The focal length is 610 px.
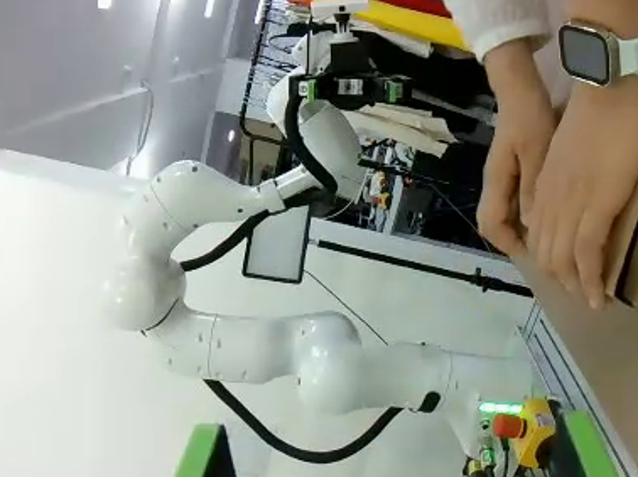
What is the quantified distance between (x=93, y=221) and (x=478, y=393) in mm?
1538

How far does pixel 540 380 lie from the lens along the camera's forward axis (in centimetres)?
94.3

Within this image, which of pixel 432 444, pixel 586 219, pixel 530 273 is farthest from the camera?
pixel 432 444

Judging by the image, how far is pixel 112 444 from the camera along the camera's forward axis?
2312 millimetres

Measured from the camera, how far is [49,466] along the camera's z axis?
2.391 m

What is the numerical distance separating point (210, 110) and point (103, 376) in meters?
4.475

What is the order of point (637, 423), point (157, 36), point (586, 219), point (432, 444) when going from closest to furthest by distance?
point (586, 219) → point (637, 423) → point (432, 444) → point (157, 36)

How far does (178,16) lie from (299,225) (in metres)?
3.782

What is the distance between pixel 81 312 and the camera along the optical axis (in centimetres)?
213.7

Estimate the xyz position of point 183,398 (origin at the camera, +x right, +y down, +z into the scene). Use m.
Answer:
(-0.519, 0.597, 2.222)

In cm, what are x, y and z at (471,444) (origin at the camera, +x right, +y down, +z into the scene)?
(25.3, 34.8, 97.0)

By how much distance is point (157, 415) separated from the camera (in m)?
2.251

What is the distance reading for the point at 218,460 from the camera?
0.429ft

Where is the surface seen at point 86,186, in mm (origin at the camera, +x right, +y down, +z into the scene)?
(-822, -186, 2060)

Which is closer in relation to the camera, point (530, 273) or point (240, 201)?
point (530, 273)

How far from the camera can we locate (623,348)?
486mm

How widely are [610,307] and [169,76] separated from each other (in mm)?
4669

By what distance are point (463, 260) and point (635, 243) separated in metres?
1.930

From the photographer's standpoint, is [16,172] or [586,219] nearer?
[586,219]

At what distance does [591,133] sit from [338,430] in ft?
6.543

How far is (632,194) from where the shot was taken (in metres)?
0.354

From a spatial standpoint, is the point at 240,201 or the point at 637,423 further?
the point at 240,201

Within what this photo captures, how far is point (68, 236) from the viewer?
6.744 ft
